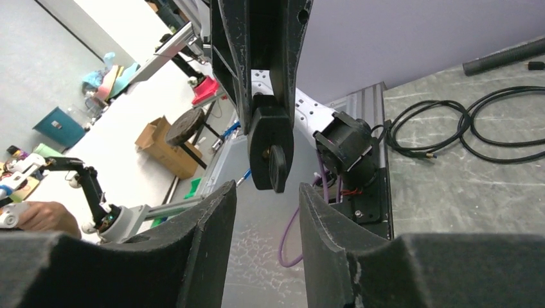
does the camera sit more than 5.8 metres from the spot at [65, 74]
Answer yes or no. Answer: No
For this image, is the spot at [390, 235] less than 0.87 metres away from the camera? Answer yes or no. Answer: Yes
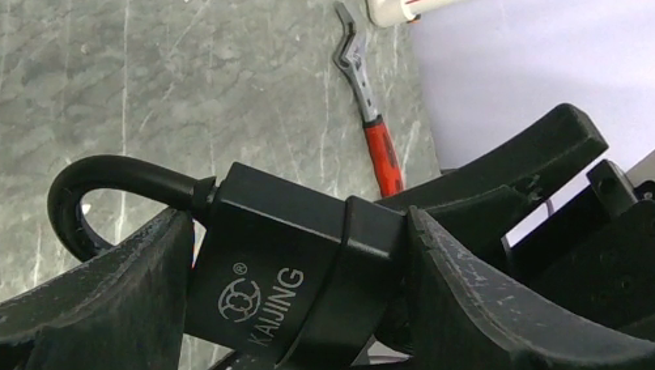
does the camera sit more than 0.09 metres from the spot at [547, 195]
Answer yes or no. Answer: Yes
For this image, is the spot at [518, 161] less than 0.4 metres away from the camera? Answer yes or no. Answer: Yes
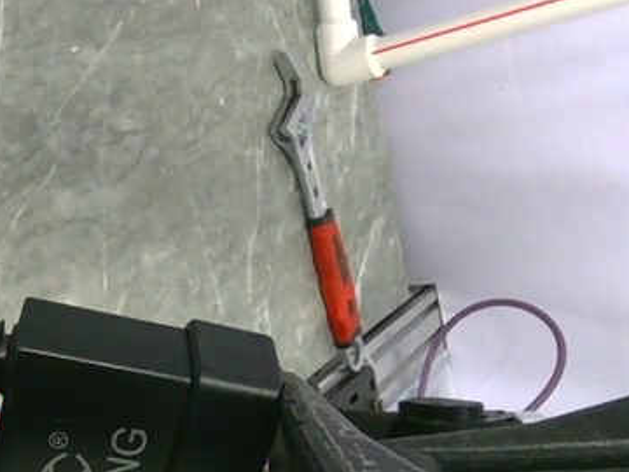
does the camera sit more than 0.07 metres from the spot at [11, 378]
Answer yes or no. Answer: Yes
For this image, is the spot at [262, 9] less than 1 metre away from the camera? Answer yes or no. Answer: Yes
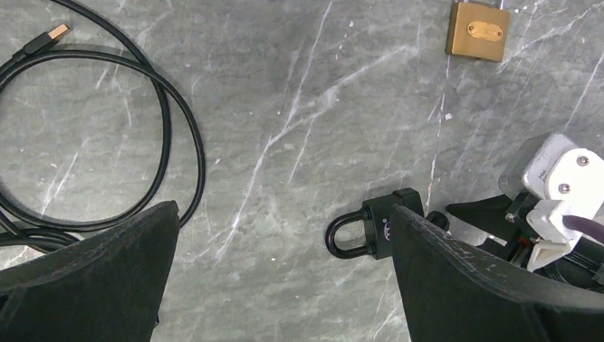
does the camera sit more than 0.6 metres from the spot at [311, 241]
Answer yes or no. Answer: No
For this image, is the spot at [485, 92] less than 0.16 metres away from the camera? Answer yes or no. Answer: No
